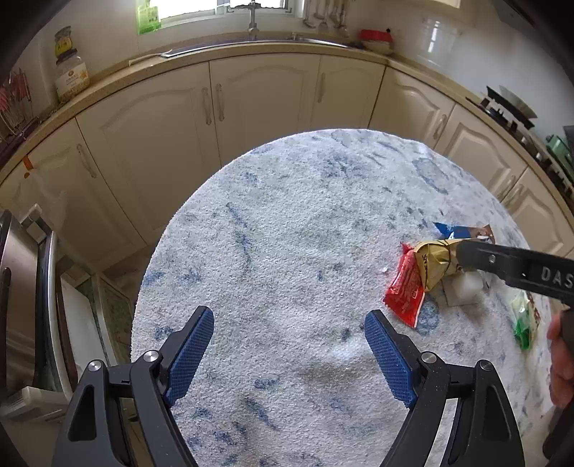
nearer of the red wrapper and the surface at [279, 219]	red wrapper
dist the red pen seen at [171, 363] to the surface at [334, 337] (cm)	Red pen not visible
